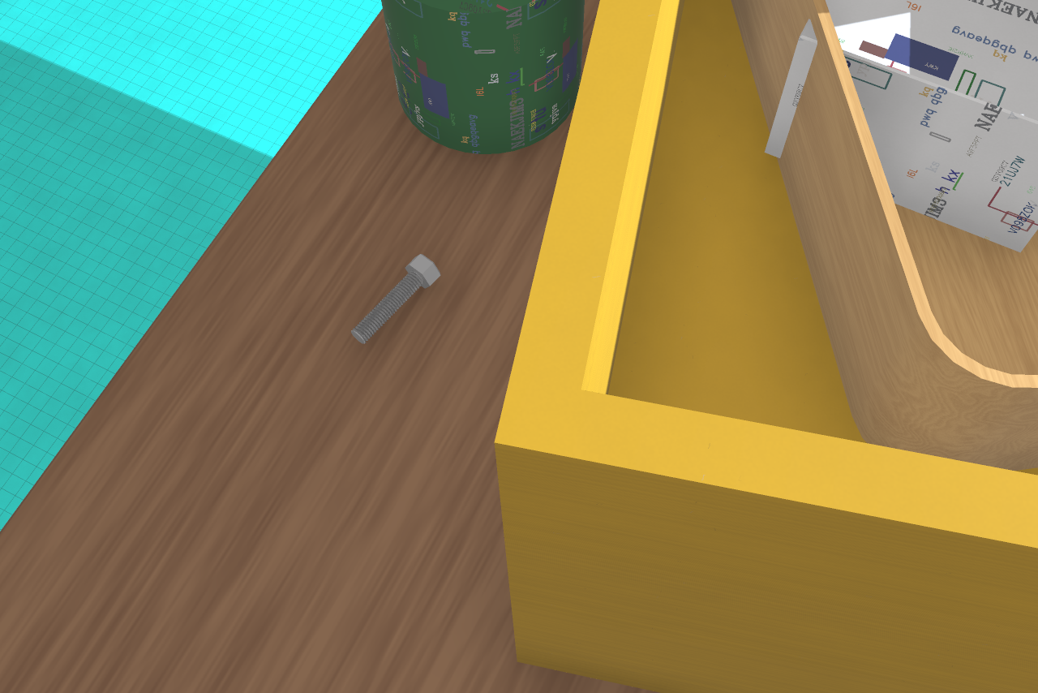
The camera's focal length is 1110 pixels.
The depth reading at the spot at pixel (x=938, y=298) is 18.2 in.
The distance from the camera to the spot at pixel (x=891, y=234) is 14.9 in.
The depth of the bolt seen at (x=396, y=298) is 18.2 in.
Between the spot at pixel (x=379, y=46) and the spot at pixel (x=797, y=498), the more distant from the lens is the spot at pixel (x=379, y=46).
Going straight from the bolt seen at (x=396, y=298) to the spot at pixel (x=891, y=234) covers 7.8 in.
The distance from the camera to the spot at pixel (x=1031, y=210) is 17.6 in.
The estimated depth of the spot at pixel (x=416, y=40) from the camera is 17.5 in.
